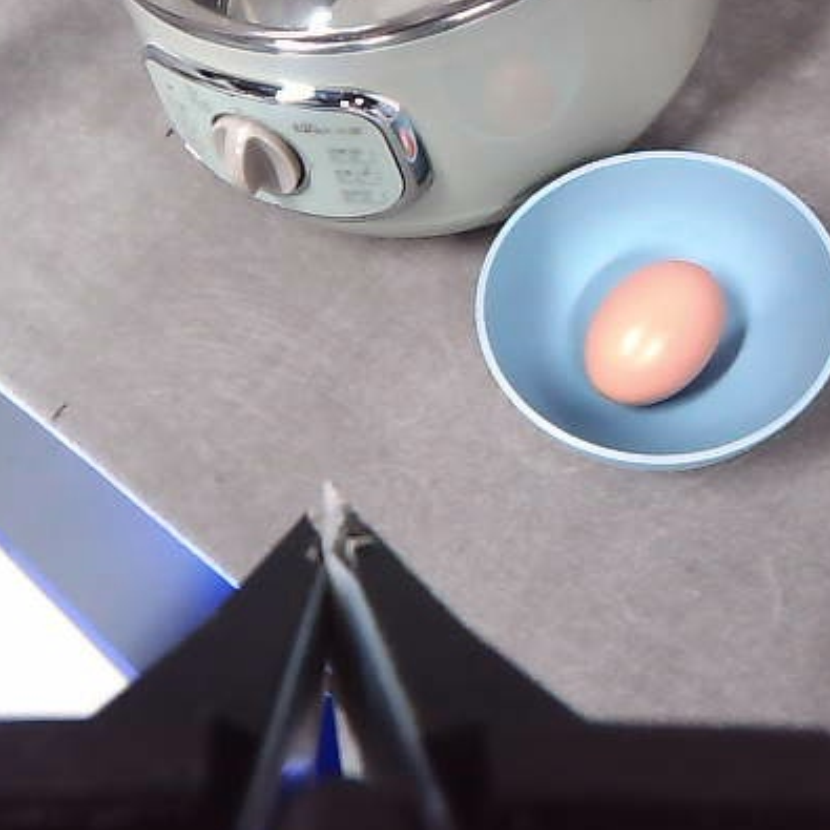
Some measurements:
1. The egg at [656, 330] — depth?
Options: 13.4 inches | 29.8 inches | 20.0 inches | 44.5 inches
13.4 inches
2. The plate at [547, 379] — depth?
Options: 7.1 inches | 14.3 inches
14.3 inches
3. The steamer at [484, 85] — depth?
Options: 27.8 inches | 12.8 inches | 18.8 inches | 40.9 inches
12.8 inches
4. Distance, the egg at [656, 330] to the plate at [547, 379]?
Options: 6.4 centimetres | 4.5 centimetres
4.5 centimetres
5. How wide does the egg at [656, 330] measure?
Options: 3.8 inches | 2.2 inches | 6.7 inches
2.2 inches
